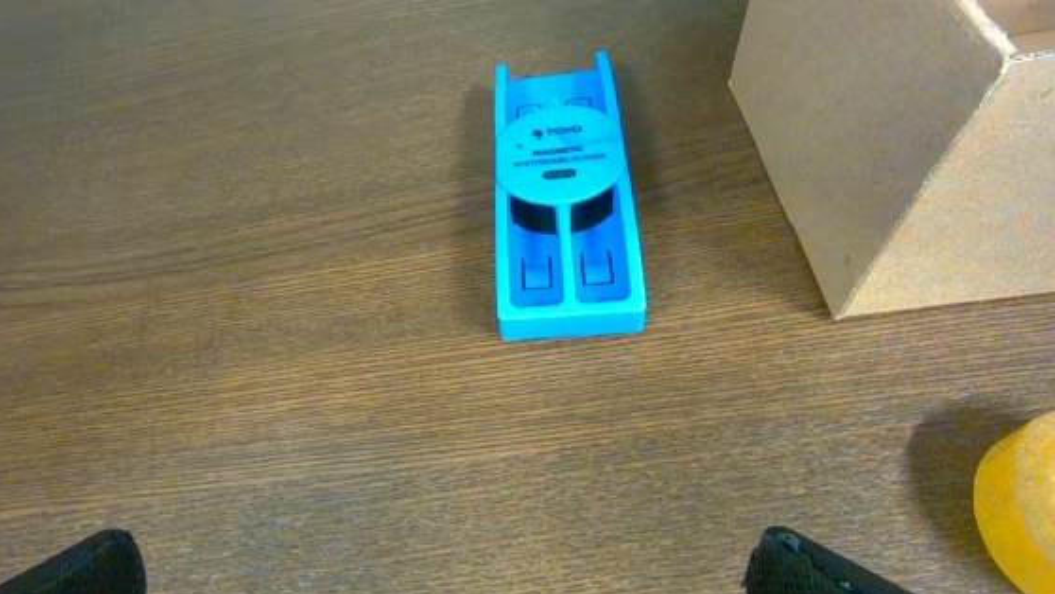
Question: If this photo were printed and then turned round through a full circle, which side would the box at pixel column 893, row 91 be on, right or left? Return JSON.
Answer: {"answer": "right"}

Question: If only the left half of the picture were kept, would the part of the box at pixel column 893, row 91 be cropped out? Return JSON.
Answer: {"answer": "yes"}

